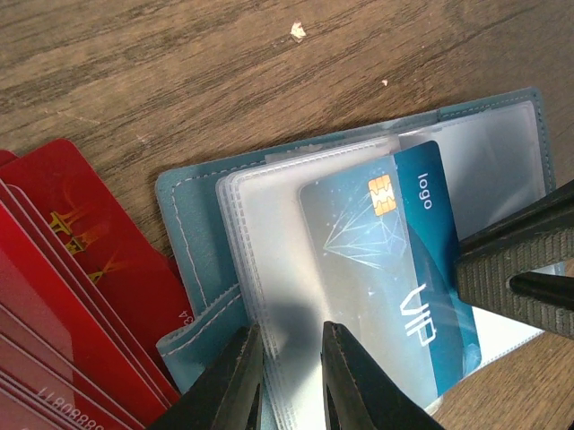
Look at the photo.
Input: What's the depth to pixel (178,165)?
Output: 0.095 m
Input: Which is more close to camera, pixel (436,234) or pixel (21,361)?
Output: pixel (21,361)
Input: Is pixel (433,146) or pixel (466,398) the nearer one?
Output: pixel (433,146)
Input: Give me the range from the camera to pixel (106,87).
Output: 0.087 m
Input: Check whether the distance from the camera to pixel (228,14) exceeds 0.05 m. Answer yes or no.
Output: yes
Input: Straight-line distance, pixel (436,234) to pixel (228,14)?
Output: 0.092 m
